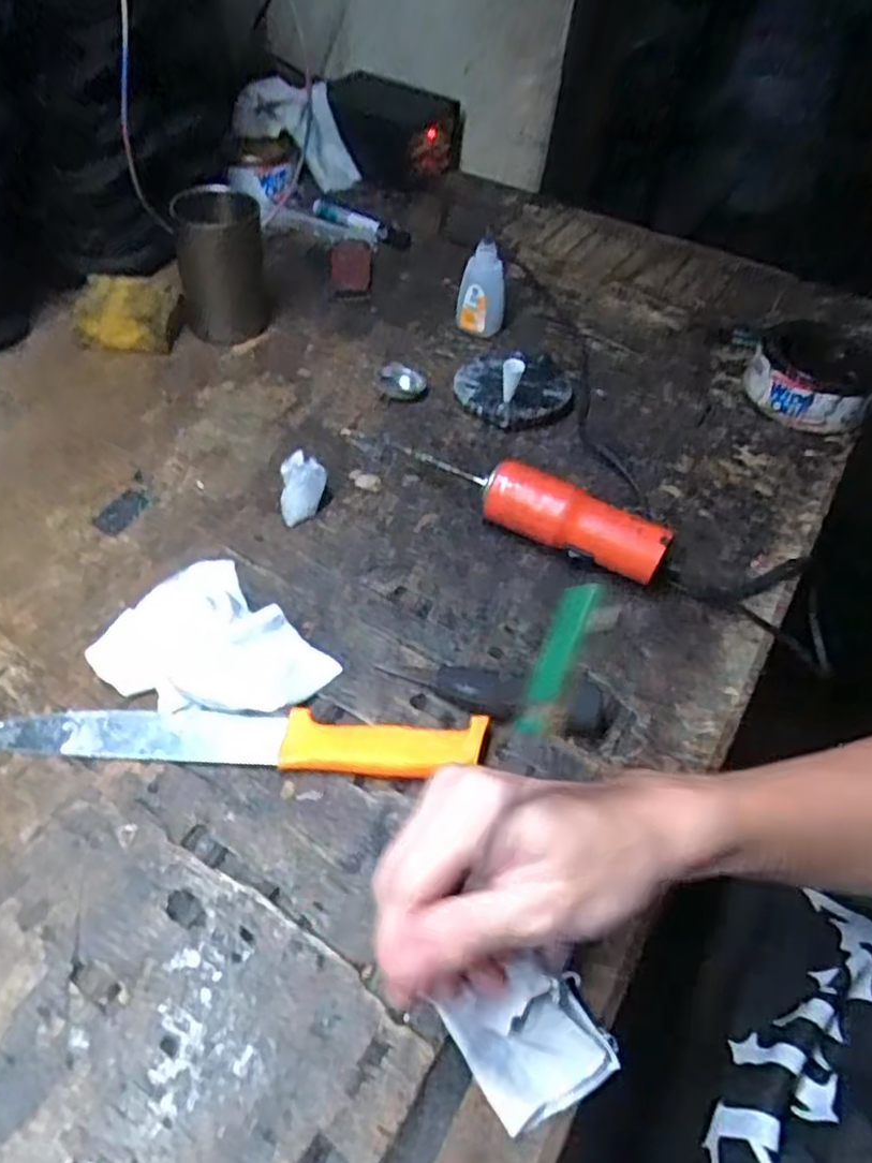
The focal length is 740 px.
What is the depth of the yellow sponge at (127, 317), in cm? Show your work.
Edges: (72, 312), (180, 312)
True span ≈ 9.8 cm
Span in pixels = 180 - 72 = 108 px
Depth = focal length · true span / span in pixels = 740 · 9.8 / 108 = 67.1 cm
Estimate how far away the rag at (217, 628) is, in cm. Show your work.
Edges: (154, 587), (283, 710)
True span ≈ 11.0 cm
Span in pixels = √((283 - 154)² + (710 - 587)²) = 178 px
Depth = focal length · true span / span in pixels = 740 · 11.0 / 178 = 45.7 cm
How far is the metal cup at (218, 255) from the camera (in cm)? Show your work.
Edges: (208, 184), (236, 345)
True span ≈ 15.0 cm
Span in pixels = √((236 - 208)² + (345 - 184)²) = 163 px
Depth = focal length · true span / span in pixels = 740 · 15.0 / 163 = 68.1 cm
